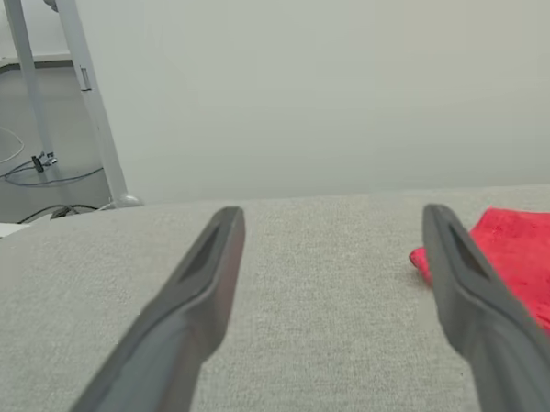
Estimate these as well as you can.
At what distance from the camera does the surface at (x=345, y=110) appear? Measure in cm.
About 65.8 cm from the camera.

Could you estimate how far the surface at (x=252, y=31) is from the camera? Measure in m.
The camera is 0.616 m from the surface at (x=252, y=31).

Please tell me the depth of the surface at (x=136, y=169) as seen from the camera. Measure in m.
Maybe 0.756 m.

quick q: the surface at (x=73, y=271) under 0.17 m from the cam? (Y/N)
N

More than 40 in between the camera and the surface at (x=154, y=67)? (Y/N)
N

